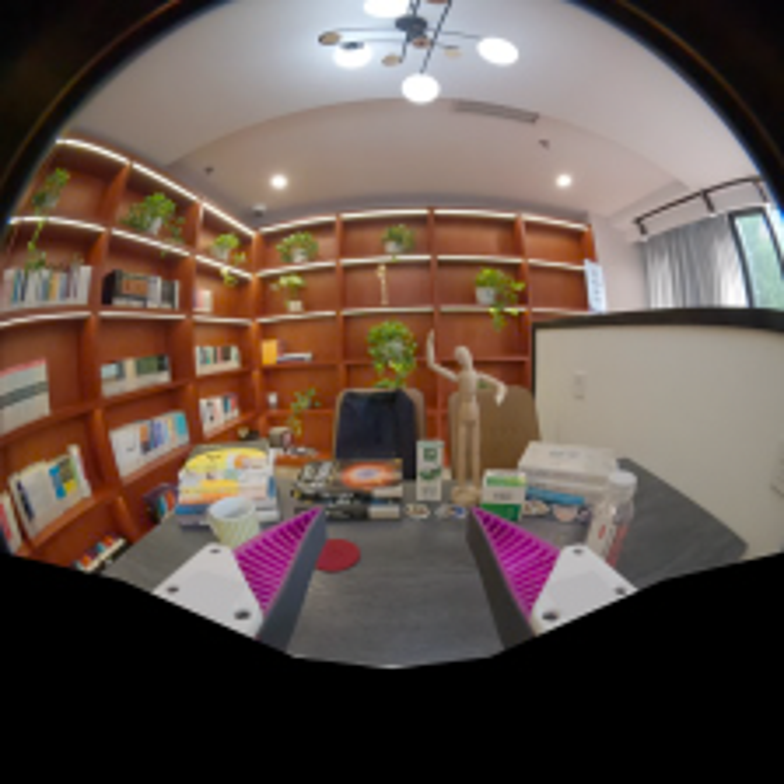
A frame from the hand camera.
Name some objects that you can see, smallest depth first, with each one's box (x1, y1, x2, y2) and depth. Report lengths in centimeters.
- clear plastic bottle: [584, 469, 637, 564]; 25.3 cm
- white patterned cup: [206, 497, 259, 550]; 37.7 cm
- red round coaster: [315, 539, 360, 570]; 44.6 cm
- green white box: [480, 469, 525, 508]; 52.4 cm
- green white box: [416, 441, 444, 500]; 60.8 cm
- wooden mannequin figure: [427, 329, 508, 508]; 61.3 cm
- book: [290, 458, 402, 500]; 65.1 cm
- green potted plant: [210, 234, 242, 262]; 194.2 cm
- green potted plant: [476, 266, 525, 329]; 230.7 cm
- green potted plant: [382, 224, 413, 256]; 231.9 cm
- green potted plant: [276, 231, 318, 262]; 233.8 cm
- green potted plant: [368, 322, 416, 388]; 241.4 cm
- green potted plant: [273, 273, 304, 312]; 250.7 cm
- wooden bookshelf: [0, 140, 595, 567]; 252.4 cm
- green potted plant: [287, 388, 322, 438]; 258.6 cm

